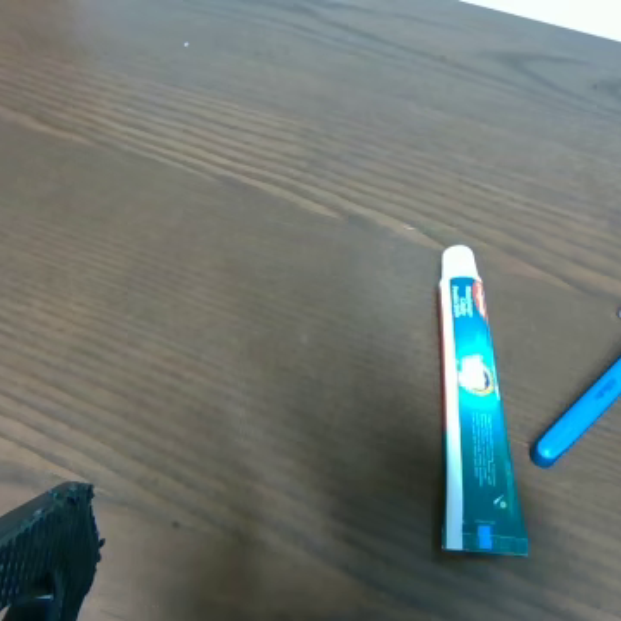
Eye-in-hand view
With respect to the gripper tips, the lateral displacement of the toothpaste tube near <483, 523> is 5.0 cm right.
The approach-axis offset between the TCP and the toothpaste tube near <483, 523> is 8.2 cm.
